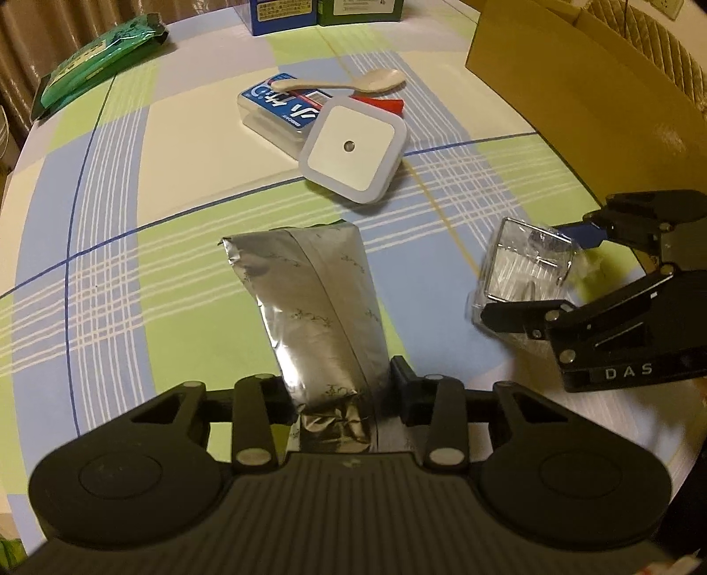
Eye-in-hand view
real distance the point at <439, 168> to the point at <389, 235> (cm) = 8
real distance the point at <615, 328> to the point at <437, 271> (cm) = 12
real distance the point at <491, 346> to the point at <146, 268> (cm) = 23
the point at <146, 268> distance from viewpoint (cm) = 20
